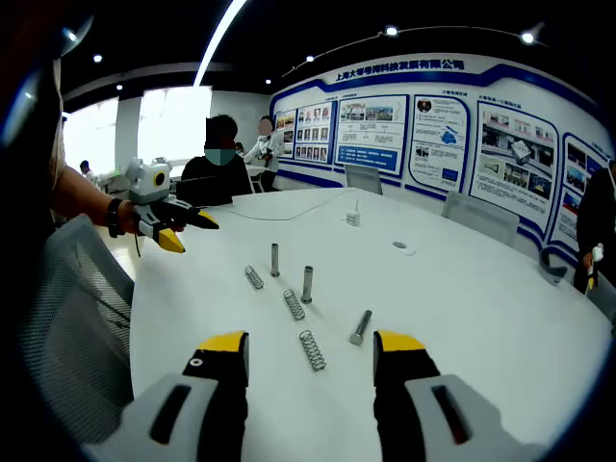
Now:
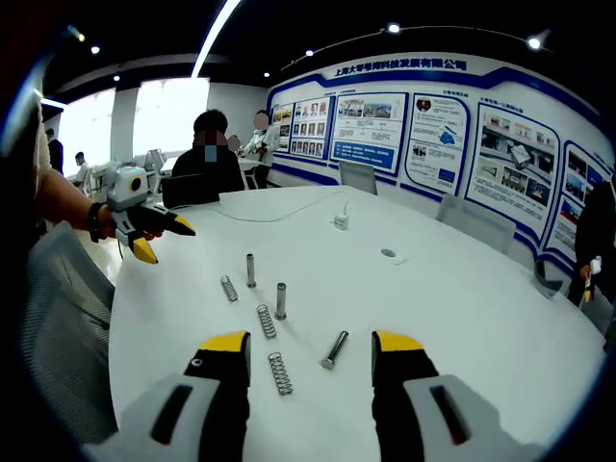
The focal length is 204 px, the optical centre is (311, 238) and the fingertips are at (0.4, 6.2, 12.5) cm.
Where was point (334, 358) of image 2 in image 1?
[362, 333]
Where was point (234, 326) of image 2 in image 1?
[259, 313]
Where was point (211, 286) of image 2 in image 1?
[234, 277]
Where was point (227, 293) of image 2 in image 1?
[252, 281]
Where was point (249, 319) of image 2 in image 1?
[276, 304]
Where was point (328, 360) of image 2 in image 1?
[357, 335]
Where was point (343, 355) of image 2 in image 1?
[368, 333]
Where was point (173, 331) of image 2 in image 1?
[197, 320]
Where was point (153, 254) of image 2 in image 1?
[180, 243]
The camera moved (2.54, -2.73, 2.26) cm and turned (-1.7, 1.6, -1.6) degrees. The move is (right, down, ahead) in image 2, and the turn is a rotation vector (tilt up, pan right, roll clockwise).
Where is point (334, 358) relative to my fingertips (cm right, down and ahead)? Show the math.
Match in image 1: (362, 333)
Lens distortion: too large to triangulate
Depth by eye: about 20.5 cm
Right of the camera: about 2.6 cm
Down from the camera: about 13.9 cm
From the fingertips = (right, down, depth) - fingertips = (2.6, 13.9, 20.5) - (0.4, 6.2, 12.5) = (2.2, 7.7, 8.0) cm
Between the fingers? no
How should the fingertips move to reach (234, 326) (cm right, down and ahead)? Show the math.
Match in image 1: (259, 313)
Lens distortion: too large to triangulate
Depth by eye: about 24.0 cm
Right of the camera: about -10.3 cm
Down from the camera: about 11.8 cm
From the fingertips = (right, down, depth) - fingertips = (-10.3, 11.8, 24.0) - (0.4, 6.2, 12.5) = (-10.7, 5.6, 11.5) cm
Between the fingers? no
